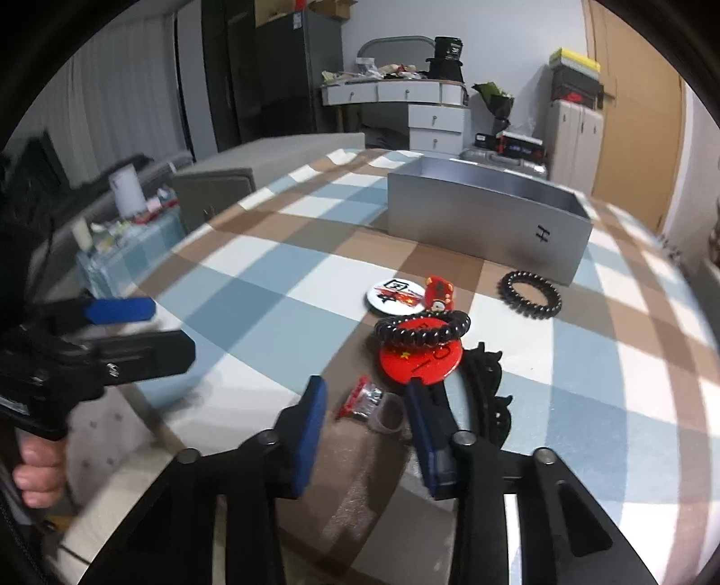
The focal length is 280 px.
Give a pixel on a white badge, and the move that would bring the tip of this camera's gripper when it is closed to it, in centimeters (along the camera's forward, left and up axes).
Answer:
[396,295], offset (5.9, -1.9, 4.8)

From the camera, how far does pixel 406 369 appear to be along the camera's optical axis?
0.432ft

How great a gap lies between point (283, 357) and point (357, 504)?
0.10 m

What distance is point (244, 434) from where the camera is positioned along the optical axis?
0.12 metres

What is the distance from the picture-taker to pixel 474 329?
0.560 ft

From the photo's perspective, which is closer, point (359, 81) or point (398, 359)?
point (398, 359)

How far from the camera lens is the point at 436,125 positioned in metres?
1.35

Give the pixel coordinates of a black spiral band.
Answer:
[423,329]

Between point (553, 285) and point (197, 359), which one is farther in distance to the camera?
point (553, 285)

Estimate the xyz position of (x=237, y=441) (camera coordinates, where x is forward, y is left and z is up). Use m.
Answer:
(0.119, 0.066, -0.066)

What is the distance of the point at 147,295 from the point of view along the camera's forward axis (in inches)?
8.53

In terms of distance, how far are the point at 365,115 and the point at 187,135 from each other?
203.9 cm

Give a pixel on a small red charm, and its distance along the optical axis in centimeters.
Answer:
[439, 290], 17.2 centimeters

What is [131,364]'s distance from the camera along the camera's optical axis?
0.235 feet

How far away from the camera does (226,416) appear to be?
0.13 metres

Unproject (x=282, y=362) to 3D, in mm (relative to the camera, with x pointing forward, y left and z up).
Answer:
(158, 50, -30)

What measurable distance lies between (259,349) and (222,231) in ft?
0.72

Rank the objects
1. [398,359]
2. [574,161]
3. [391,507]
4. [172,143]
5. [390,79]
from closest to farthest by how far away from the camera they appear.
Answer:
[391,507] < [398,359] < [574,161] < [390,79] < [172,143]

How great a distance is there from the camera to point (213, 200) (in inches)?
19.70

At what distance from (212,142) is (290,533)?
3206 mm

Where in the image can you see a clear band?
(371, 403)

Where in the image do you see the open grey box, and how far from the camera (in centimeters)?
[486,225], 20.9 centimeters

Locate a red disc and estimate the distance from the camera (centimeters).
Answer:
[419,360], 13.3 centimeters
